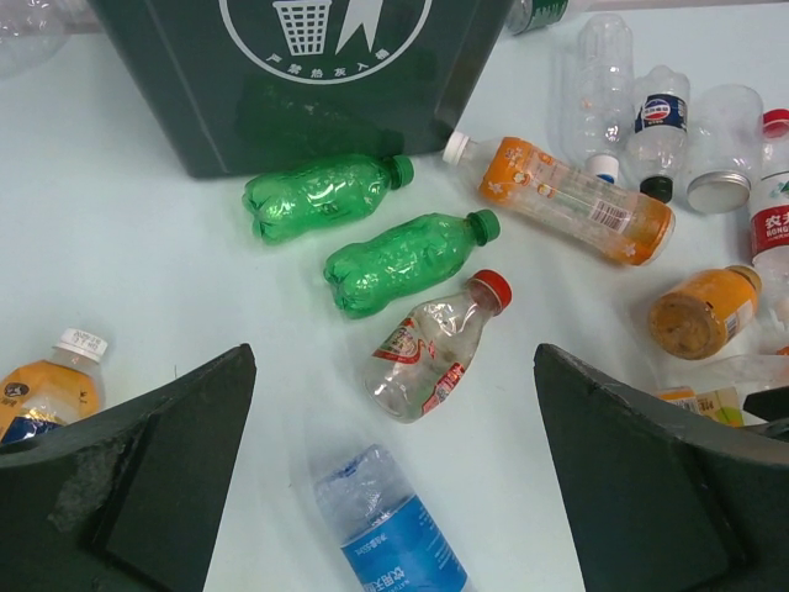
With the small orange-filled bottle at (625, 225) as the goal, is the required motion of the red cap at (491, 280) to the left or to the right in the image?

right

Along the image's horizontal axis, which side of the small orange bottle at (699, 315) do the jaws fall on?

left

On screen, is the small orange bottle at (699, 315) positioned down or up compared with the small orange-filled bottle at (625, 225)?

down

